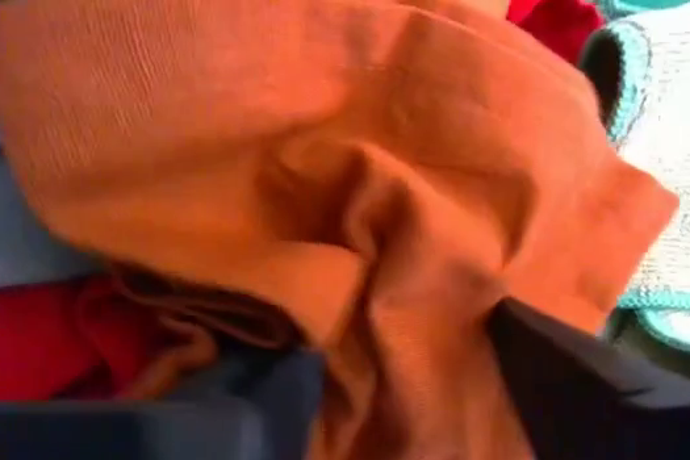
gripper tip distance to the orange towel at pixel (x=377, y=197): 3 cm
